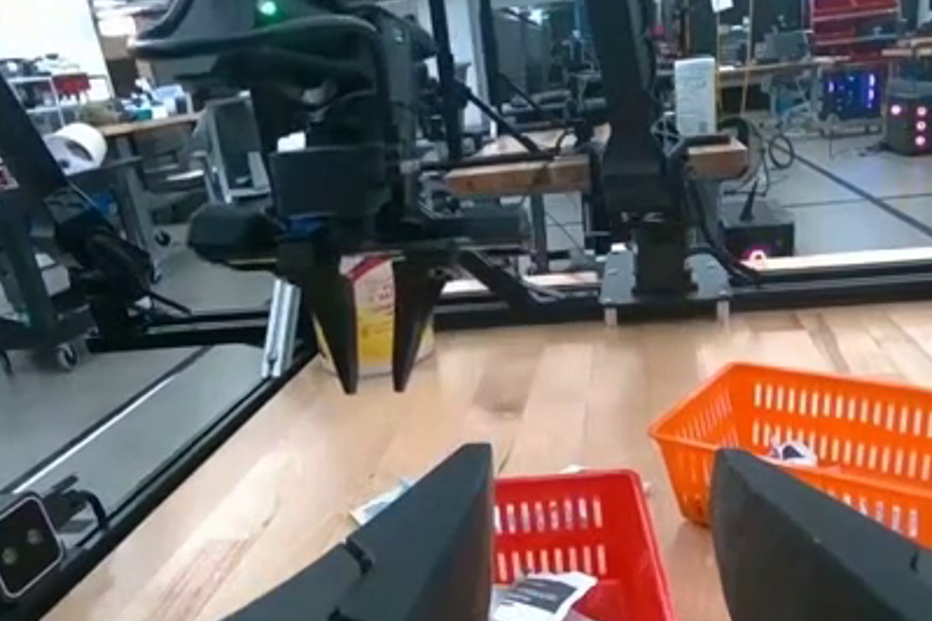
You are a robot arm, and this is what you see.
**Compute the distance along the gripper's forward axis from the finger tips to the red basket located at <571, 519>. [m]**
Around 0.23 m

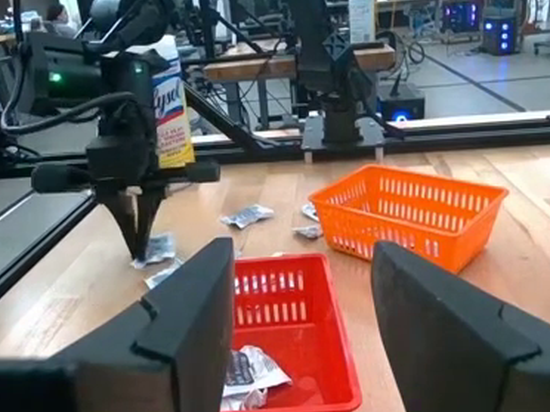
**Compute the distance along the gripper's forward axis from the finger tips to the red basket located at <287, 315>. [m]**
Around 0.24 m

